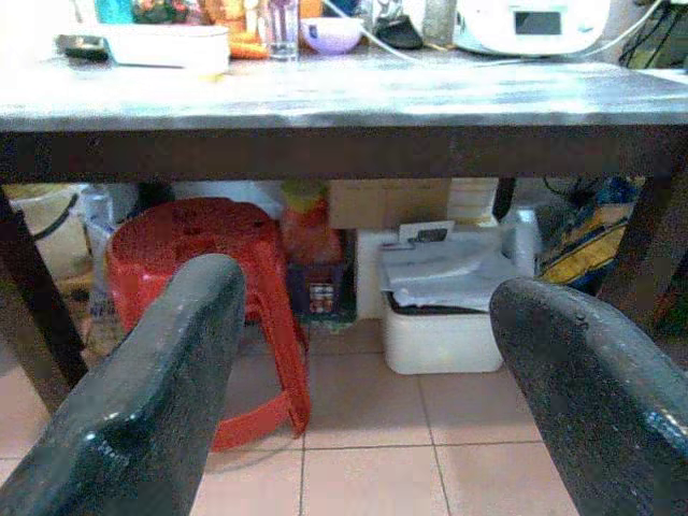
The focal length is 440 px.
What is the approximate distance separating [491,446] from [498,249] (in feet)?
1.54

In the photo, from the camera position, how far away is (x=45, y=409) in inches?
40.57

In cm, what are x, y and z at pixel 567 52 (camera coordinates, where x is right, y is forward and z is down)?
(42.4, 84.7, -39.7)

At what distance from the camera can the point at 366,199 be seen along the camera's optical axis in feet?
3.62

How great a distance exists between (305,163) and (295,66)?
34.9cm

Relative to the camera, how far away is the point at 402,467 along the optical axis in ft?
3.01

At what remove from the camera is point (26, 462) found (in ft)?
0.18

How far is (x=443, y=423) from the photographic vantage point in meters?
1.00

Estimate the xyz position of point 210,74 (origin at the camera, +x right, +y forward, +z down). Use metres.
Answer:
(-0.223, 0.706, -0.294)

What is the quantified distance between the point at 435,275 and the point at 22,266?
794 mm

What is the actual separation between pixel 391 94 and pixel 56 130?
1.366ft

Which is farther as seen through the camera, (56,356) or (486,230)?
(486,230)

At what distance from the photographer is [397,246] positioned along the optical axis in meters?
1.12

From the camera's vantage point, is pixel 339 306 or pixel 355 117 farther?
pixel 339 306

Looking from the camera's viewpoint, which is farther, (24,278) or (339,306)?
(339,306)

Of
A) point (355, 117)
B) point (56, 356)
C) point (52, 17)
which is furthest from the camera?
point (52, 17)

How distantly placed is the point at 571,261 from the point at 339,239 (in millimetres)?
580

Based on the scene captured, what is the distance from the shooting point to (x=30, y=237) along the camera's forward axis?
0.70 metres

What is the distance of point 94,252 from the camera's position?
1.10 meters

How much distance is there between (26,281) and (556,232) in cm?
113.9

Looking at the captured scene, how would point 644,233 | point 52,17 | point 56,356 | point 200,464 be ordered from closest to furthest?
point 200,464 < point 644,233 < point 56,356 < point 52,17

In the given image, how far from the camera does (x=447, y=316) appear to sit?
99.6 centimetres

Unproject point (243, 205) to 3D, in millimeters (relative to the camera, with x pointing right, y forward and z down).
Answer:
(-210, 880, -102)
